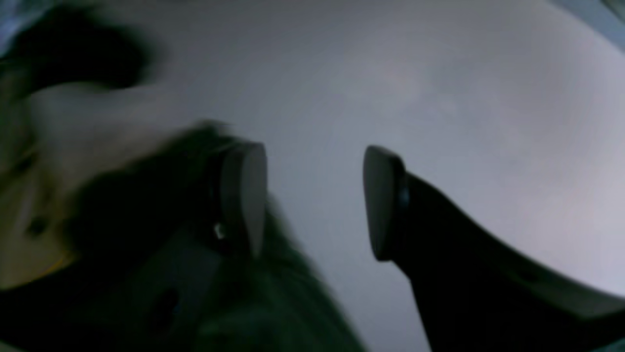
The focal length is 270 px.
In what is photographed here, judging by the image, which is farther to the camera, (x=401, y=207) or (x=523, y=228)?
(x=523, y=228)

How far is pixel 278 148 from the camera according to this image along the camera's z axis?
0.281 metres

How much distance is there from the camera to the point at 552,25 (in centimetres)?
29.6

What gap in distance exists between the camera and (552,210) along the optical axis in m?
0.238

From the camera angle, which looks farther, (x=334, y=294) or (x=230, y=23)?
(x=230, y=23)

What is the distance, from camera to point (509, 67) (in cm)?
28.5

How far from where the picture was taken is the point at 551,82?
27.5cm

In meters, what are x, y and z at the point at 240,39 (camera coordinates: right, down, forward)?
(-0.090, -0.168, 0.329)

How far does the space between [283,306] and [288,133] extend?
0.167 m

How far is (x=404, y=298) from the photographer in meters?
0.226

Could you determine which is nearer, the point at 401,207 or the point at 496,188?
the point at 401,207

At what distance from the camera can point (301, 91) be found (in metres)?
0.302

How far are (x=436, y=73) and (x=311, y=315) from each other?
0.899ft

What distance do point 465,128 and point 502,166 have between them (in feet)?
0.165

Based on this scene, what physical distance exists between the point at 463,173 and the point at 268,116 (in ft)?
0.677

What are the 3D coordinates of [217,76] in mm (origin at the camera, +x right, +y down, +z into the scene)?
(-112, -117, 313)

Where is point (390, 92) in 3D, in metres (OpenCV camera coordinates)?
(0.084, -0.091, 0.290)

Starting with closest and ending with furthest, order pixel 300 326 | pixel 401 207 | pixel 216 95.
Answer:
pixel 401 207
pixel 300 326
pixel 216 95

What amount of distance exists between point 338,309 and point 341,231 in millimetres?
66

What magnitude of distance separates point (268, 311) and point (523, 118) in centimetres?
30.2

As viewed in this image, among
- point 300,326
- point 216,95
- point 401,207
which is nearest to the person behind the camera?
point 401,207

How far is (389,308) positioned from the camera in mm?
224

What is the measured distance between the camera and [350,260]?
23.9 cm
